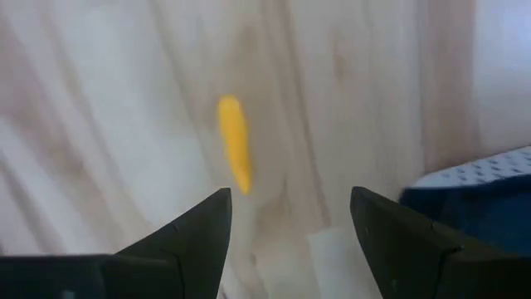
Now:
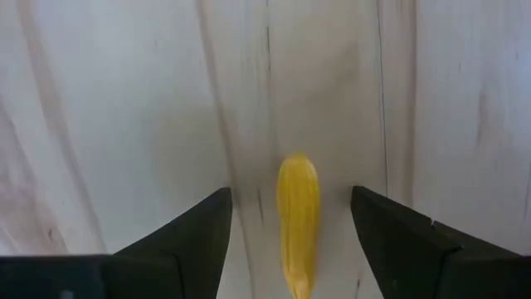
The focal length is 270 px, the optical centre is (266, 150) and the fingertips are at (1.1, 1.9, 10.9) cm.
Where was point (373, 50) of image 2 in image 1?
[262, 25]
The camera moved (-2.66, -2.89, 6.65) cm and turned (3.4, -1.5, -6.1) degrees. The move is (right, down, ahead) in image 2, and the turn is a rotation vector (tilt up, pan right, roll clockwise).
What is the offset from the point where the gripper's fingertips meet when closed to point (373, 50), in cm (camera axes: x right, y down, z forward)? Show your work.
Same point in image 1: (262, 25)
Lens distortion: small
Without the rotation = (262, 25) rotated by (-3.4, 1.5, 6.1) degrees = (281, 45)
Shift in x = 281 - 373 = -92 px
Pixels from centre = 281 - 266 = 15 px
Depth = (focal length * move right - pixels from centre * move ahead) / shift = (270 * (-2.66) - 15 * 6.65) / (-92) = (-718.2 - 99.75) / (-92) = -817.95 / (-92) = 8.9 cm
Right of the camera = (x - centre x) * depth / focal length = (373 - 266) * 8.9 / 270 = 3.5 cm
Down from the camera = (y - centre y) * depth / focal length = (50 - 150) * 8.9 / 270 = -3.3 cm
From the fingertips = (right, down, depth) - fingertips = (3.5, -3.3, 8.9) - (1.1, 1.9, 10.9) = (2.4, -5.2, -2.0) cm
If I closed now, would that point be between the fingertips? no
